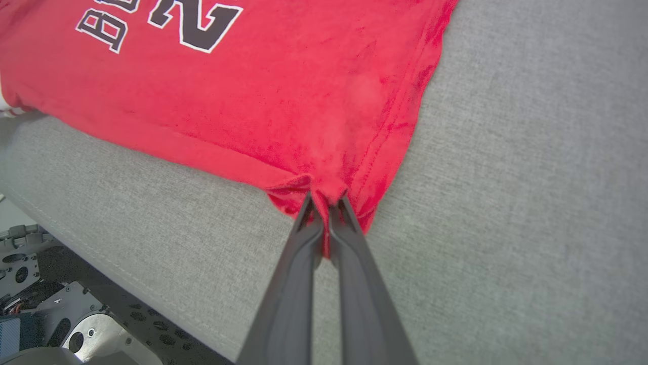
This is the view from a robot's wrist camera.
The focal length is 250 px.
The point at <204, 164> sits 15 cm from the camera.
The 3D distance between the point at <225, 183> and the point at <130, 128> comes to 8 cm.
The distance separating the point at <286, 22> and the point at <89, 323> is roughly 47 cm.
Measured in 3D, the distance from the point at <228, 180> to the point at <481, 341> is 16 cm.
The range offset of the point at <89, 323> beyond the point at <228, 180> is 18 cm.
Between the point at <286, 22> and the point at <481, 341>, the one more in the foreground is the point at <481, 341>.
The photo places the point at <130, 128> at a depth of 17 cm.
